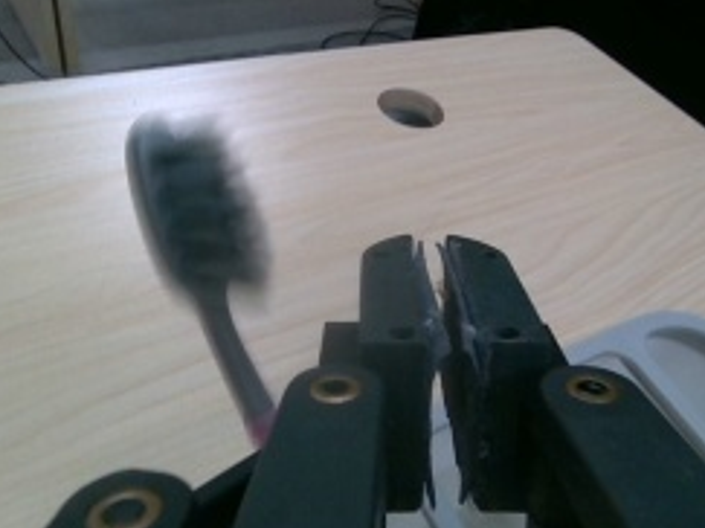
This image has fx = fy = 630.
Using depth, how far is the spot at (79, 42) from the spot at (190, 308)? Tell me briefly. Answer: Looks like 1482 mm.
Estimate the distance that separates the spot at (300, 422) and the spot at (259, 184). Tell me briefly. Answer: My estimate is 304 mm.
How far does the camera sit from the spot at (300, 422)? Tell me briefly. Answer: It's about 67 mm away.
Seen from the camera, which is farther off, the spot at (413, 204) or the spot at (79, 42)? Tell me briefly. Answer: the spot at (79, 42)
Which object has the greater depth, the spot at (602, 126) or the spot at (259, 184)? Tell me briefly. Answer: Farther: the spot at (602, 126)
